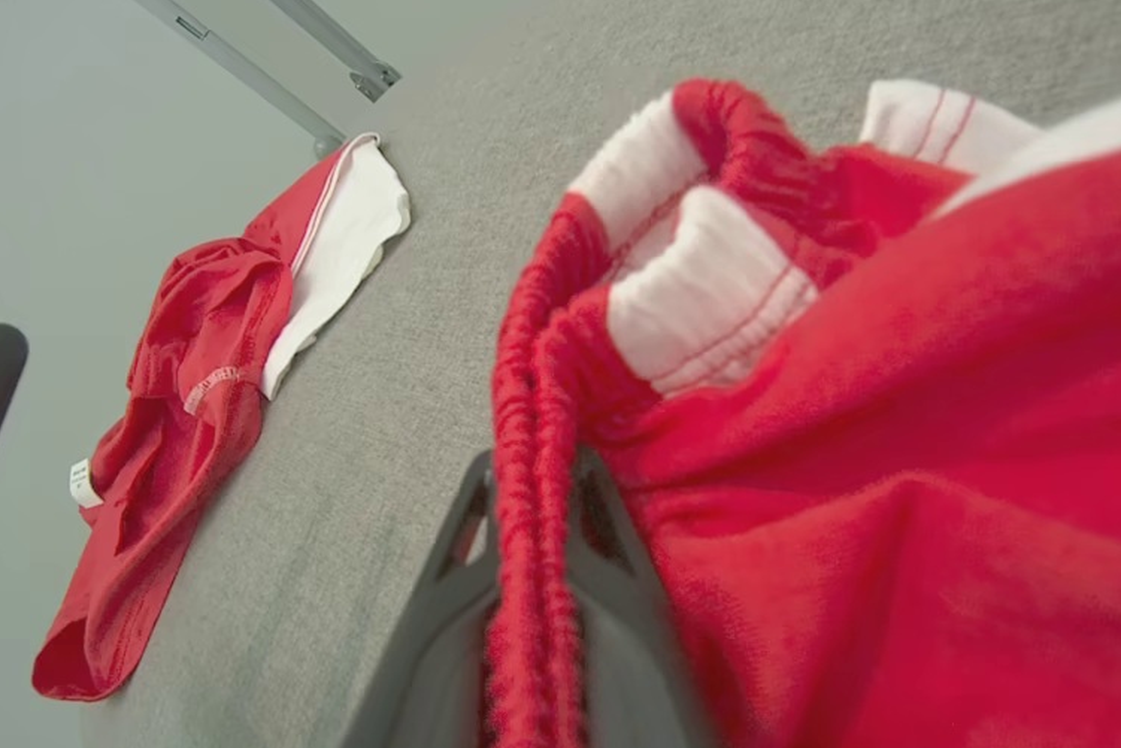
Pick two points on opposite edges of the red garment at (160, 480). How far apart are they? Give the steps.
True size: about 32.2 cm
Edge pixels: (73, 700), (272, 203)
Size in pixels = sqrt((272 - 73)^2 + (700 - 203)^2) = 535 px
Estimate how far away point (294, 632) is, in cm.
25.0
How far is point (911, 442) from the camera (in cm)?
9.3
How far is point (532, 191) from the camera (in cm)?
27.4
